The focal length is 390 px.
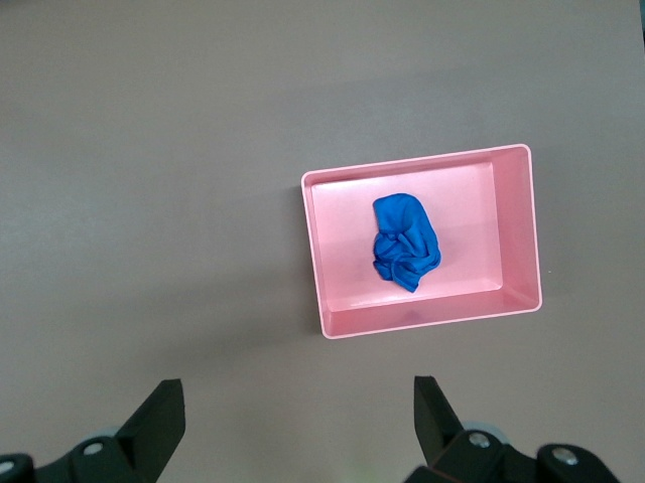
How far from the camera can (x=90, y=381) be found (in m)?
0.67

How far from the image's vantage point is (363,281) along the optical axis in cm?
65.2

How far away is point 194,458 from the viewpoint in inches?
26.98

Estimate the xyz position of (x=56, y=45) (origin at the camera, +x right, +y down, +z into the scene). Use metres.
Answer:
(-0.419, -0.309, 0.604)

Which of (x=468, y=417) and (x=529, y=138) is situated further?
(x=468, y=417)

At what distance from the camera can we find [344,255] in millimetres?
647

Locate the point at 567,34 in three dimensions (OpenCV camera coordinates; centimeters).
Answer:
(38.1, -32.8, 60.6)

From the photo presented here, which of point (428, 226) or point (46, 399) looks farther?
point (46, 399)

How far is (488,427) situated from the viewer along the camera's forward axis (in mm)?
681

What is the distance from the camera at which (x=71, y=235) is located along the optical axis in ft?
2.10

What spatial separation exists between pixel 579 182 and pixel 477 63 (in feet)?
0.84

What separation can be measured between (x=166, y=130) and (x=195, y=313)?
30.3 cm

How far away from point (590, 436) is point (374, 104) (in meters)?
0.69

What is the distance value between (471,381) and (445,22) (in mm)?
593

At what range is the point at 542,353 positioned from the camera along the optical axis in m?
0.67

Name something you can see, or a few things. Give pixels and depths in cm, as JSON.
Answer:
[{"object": "wad", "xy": [405, 243], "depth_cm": 60.7}, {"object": "bin", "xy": [520, 231], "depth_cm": 58.2}]

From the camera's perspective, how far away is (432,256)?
0.59m

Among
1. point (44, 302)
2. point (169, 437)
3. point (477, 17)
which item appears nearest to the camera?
point (169, 437)
